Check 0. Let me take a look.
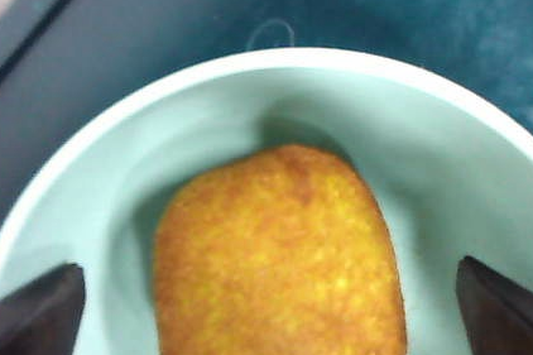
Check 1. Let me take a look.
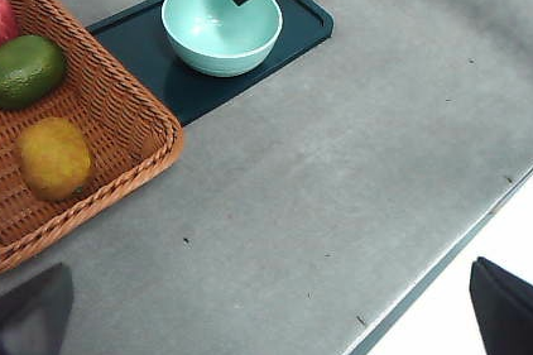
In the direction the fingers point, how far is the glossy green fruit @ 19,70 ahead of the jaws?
38.6 cm
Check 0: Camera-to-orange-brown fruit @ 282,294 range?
11.5 cm
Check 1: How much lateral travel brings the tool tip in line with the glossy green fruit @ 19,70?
22.3 cm left
